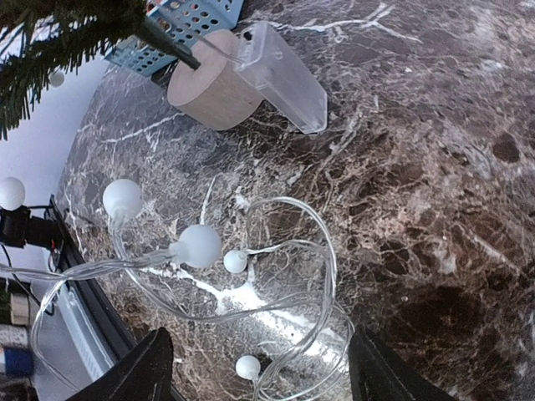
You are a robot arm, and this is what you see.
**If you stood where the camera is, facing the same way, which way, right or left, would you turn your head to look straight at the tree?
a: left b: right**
a: left

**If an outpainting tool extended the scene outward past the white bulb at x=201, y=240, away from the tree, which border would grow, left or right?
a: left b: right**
b: right

